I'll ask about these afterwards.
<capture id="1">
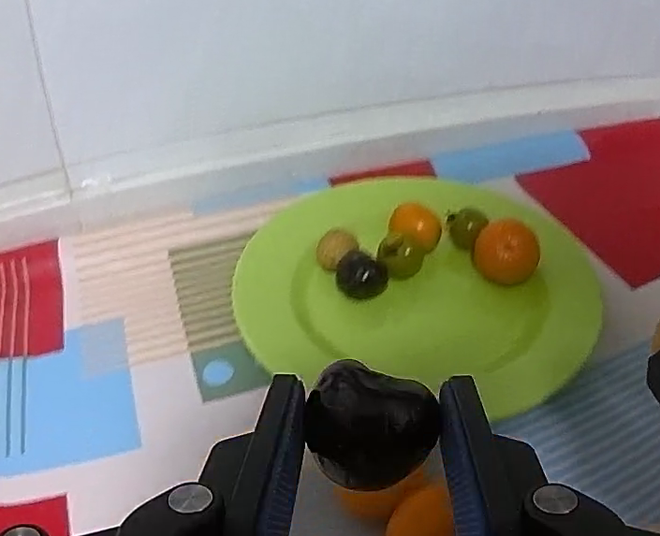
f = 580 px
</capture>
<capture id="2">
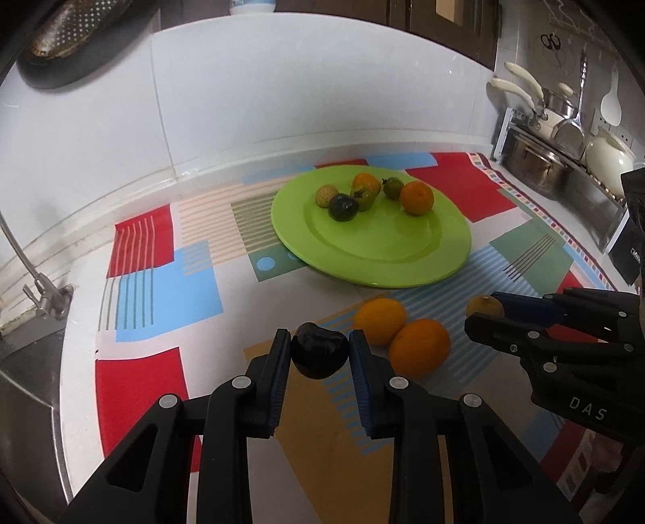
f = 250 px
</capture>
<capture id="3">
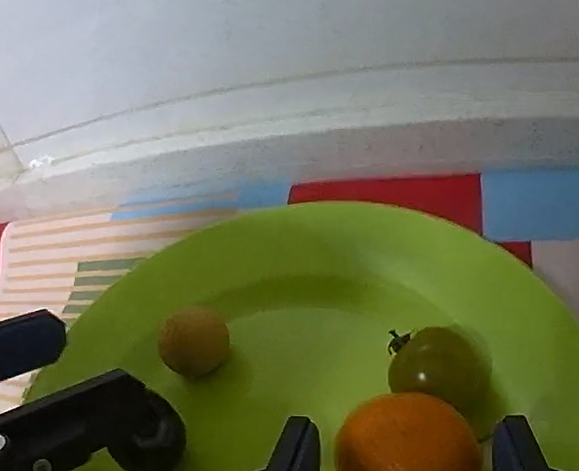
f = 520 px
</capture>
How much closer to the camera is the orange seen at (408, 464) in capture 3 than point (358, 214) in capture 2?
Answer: 6.4 in
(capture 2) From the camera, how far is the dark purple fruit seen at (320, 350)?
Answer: about 4.2 in
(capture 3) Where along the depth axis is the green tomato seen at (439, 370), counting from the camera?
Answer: about 5.5 in
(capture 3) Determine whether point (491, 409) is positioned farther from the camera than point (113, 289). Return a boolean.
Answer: false
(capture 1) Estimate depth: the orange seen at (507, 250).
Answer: about 13.0 in
